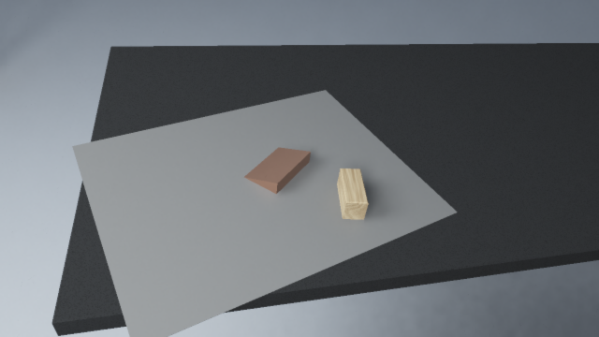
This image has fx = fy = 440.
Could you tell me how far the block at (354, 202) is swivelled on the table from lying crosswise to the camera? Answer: 87 deg
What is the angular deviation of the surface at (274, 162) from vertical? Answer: 70 deg
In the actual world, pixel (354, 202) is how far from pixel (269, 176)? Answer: 0.131 m
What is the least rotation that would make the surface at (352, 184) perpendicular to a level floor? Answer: 90 deg
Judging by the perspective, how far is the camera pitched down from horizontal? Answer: 41 deg
